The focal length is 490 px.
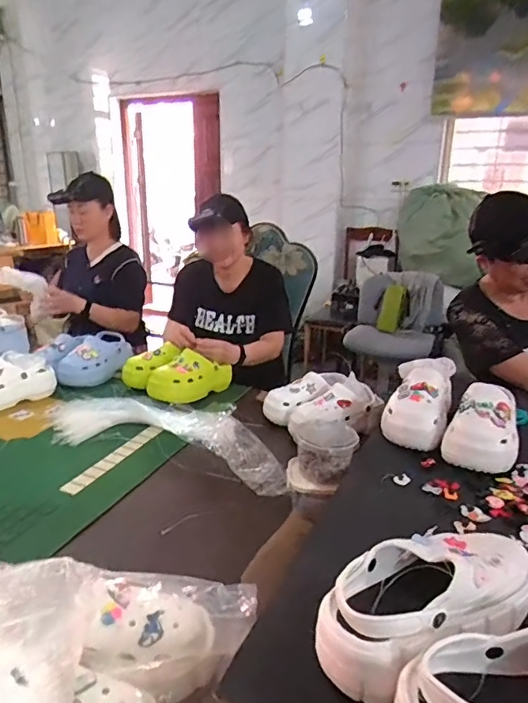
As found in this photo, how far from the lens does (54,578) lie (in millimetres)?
447

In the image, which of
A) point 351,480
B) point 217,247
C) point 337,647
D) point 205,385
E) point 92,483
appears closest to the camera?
point 337,647

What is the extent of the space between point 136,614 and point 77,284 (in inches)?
65.24

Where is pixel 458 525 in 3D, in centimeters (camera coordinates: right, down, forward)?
(26.9, 24.2, 68.2)

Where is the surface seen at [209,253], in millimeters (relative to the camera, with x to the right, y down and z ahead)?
(-179, -325, 1622)

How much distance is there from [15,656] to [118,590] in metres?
0.165

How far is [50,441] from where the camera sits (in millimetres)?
1072

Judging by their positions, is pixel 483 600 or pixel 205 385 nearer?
pixel 483 600

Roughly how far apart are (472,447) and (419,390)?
0.503 feet

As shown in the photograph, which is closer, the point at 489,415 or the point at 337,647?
the point at 337,647

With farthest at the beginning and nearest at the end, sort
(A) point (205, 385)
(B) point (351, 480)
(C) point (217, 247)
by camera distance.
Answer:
1. (C) point (217, 247)
2. (A) point (205, 385)
3. (B) point (351, 480)

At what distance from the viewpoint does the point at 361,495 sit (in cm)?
77.0

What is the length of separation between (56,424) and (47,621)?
75.6 cm

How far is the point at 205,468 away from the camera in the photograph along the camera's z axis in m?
1.003

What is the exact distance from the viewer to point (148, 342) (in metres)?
2.169

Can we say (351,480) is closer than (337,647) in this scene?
No

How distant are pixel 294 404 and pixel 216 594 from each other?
60.8cm

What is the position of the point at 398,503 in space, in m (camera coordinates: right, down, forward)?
(0.203, 0.229, 0.738)

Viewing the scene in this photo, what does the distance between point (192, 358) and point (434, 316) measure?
5.941ft

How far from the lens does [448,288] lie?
2.634 metres

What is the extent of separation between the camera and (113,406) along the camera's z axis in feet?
3.930

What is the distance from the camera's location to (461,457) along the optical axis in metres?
0.800

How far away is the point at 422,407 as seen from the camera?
2.919ft
